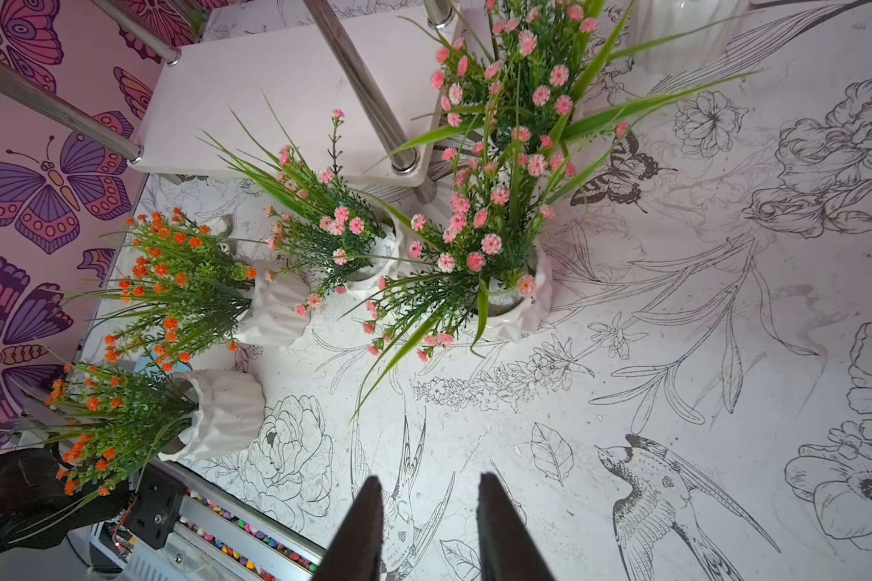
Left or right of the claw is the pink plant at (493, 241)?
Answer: Right.
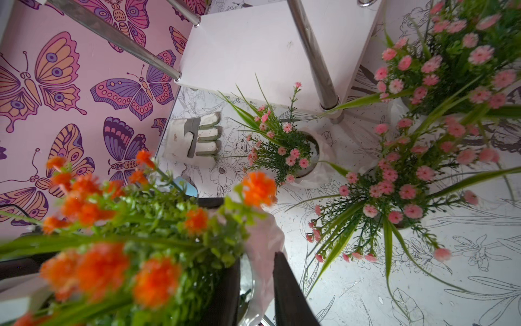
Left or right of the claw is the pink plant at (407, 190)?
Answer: Right.
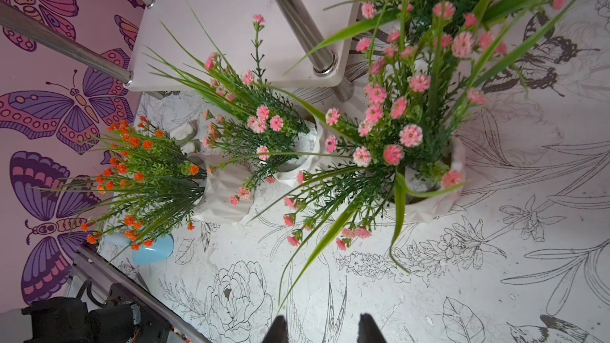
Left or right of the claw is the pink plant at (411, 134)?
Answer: Right.
